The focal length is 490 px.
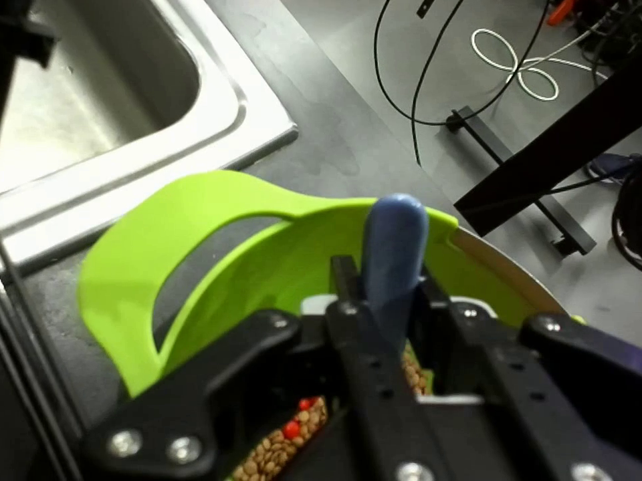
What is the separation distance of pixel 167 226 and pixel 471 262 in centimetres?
13.3

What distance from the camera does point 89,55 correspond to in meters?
0.42

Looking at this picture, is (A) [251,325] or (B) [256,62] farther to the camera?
(B) [256,62]

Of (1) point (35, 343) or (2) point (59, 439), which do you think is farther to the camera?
(1) point (35, 343)

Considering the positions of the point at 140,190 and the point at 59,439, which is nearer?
the point at 59,439

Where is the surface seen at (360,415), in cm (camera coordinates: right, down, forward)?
(0.6, 2.9, 8.2)

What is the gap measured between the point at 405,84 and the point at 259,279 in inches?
65.00

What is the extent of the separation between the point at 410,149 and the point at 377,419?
1.59m

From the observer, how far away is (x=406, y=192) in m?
0.33

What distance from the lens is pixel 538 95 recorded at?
1.95 m

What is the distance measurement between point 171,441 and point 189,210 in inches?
4.62

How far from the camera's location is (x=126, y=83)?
410 millimetres

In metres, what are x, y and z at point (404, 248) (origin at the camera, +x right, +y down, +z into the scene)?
(0.025, 0.002, 0.148)

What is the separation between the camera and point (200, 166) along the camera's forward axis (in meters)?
0.28

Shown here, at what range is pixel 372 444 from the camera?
2.89 inches

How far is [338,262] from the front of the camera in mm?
162

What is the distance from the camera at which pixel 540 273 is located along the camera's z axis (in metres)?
1.57

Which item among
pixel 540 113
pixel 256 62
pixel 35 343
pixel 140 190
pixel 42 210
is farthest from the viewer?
pixel 540 113

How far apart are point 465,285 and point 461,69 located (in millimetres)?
1820

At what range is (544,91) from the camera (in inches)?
77.73

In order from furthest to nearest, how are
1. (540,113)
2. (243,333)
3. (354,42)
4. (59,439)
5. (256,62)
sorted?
1. (540,113)
2. (354,42)
3. (256,62)
4. (59,439)
5. (243,333)

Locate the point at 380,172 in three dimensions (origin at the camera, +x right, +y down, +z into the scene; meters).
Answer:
(0.040, -0.046, 0.332)

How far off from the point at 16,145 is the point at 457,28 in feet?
6.29
